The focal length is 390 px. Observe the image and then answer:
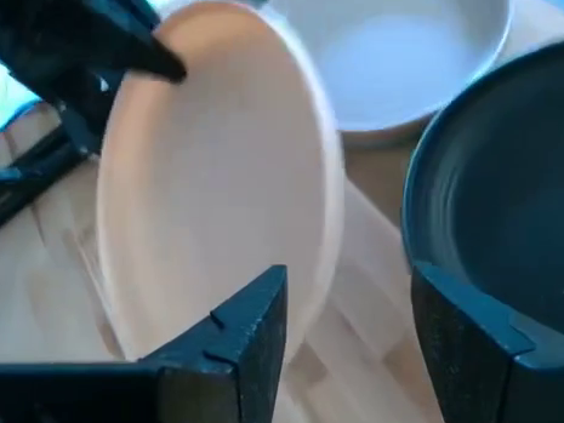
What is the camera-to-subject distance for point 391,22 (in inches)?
12.45

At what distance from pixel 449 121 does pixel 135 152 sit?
195mm

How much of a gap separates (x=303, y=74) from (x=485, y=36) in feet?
0.636

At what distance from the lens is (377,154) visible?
27.3 centimetres

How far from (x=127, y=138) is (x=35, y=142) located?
1.616 ft

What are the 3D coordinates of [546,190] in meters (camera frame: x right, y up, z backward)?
(0.138, 0.011, -0.193)

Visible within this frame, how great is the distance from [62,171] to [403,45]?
511 millimetres

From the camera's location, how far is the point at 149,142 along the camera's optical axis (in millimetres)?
255

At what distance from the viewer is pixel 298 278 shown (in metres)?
0.149

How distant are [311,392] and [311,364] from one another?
25 millimetres

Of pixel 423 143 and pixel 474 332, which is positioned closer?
pixel 474 332

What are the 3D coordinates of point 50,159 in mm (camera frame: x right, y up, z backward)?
(-331, 75, -591)

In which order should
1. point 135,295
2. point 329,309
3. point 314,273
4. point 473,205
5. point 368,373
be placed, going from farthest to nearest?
1. point 329,309
2. point 368,373
3. point 135,295
4. point 473,205
5. point 314,273

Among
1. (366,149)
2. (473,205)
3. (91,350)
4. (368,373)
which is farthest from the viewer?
(91,350)

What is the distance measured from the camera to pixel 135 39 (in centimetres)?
20.4

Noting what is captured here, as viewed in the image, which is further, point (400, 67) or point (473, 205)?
point (400, 67)

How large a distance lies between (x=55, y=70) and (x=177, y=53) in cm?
36.6

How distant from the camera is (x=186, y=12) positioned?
0.670ft

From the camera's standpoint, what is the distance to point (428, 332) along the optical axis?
89 mm

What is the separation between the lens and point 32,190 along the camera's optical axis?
59.4cm

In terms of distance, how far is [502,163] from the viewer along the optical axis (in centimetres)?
20.7

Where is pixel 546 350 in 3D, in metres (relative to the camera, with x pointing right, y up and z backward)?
(0.041, -0.022, -0.058)

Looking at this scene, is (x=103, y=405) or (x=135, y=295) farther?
(x=135, y=295)
